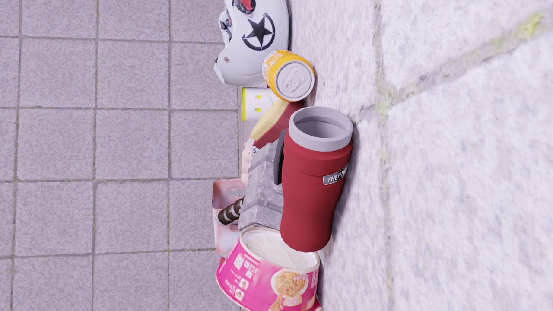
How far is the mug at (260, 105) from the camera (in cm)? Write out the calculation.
Edges: (241, 98), (277, 98)
Physical size across the line of sight: about 8.8 cm
Size in pixels = 277 - 241 = 36 px
Focal length: about 400 px
Depth = focal length * physical size / size in pixels = 400 * 8.8 / 36 = 97.8 cm
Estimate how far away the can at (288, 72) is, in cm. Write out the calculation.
Edges: (262, 75), (314, 75)
Physical size across the line of sight: about 9.5 cm
Size in pixels = 314 - 262 = 52 px
Depth = focal length * physical size / size in pixels = 400 * 9.5 / 52 = 73.1 cm
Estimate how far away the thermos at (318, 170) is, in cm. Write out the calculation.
Edges: (323, 106), (291, 247)
Physical size across the line of sight: about 19.8 cm
Size in pixels = sqrt((323 - 291)^2 + (247 - 106)^2) = 145 px
Depth = focal length * physical size / size in pixels = 400 * 19.8 / 145 = 54.6 cm
